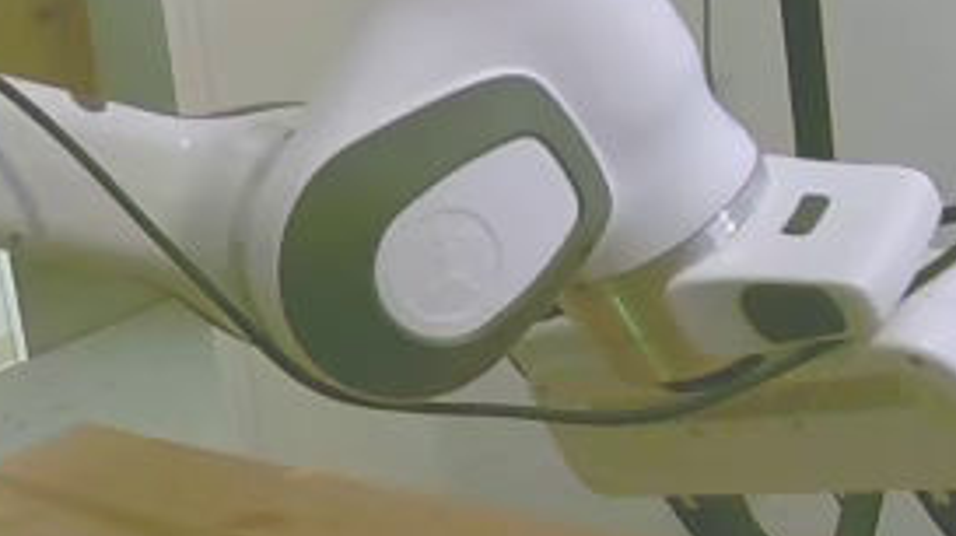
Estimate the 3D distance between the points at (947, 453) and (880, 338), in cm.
5.6
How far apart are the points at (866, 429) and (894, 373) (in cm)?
2.8
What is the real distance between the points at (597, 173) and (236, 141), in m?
0.13
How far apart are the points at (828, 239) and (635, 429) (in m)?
0.13
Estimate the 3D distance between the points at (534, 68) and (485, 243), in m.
0.06
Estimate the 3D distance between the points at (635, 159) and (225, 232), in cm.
13.4
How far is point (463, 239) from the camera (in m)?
0.40
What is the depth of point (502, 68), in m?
0.41
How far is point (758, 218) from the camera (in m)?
0.45
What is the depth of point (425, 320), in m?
0.40
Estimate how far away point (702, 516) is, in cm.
55.6
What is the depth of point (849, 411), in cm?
46.1
